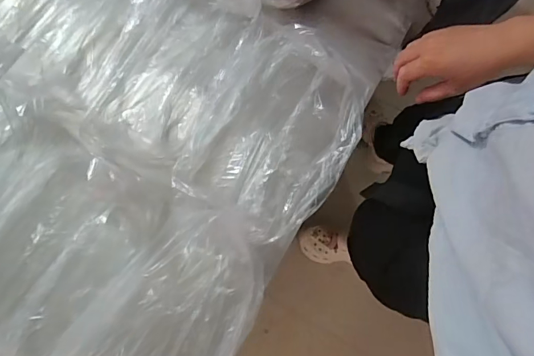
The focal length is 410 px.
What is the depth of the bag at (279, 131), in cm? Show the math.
Edge pixels: (335, 53), (227, 199)
Actual size: about 27.9 cm
Apparent size = sqrt((335 - 227)^2 + (199 - 53)^2) = 182 px
Depth = focal length * actual size / apparent size = 410 * 27.9 / 182 = 62.9 cm
